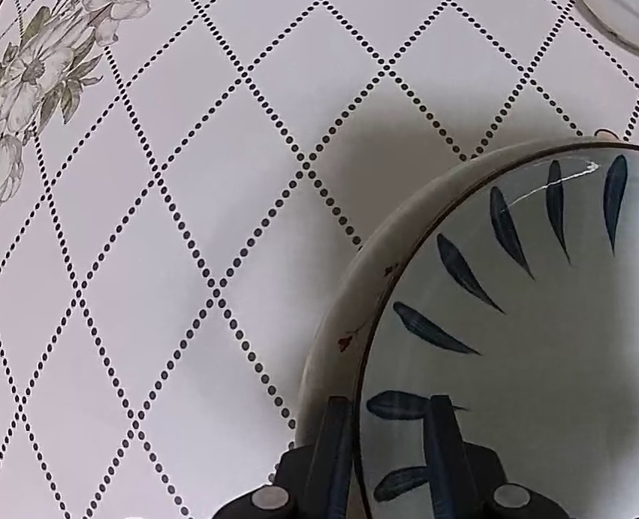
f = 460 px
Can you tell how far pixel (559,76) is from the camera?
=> 19 centimetres
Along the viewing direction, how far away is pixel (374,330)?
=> 12 centimetres
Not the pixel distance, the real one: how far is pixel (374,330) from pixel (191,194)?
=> 11 centimetres
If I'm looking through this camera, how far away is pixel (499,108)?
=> 18 centimetres
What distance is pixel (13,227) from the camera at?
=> 20 centimetres
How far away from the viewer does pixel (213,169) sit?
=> 19 centimetres
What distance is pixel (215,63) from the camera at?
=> 21 centimetres
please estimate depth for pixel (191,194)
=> 19 centimetres
